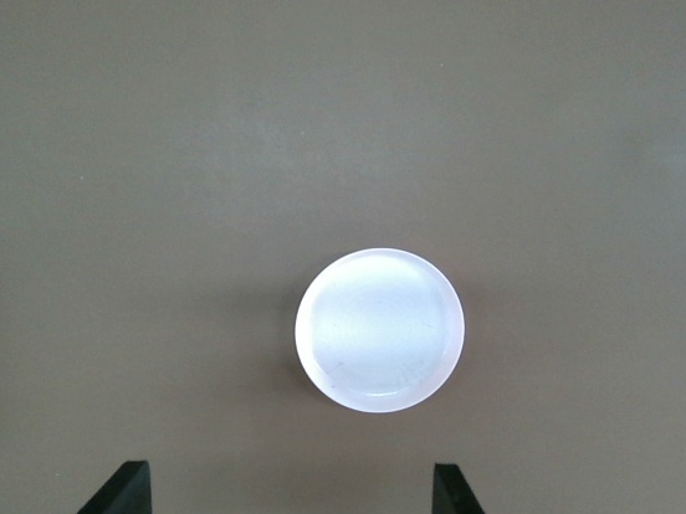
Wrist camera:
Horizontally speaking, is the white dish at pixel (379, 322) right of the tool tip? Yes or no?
yes
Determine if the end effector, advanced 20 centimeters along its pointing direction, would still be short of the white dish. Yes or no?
yes
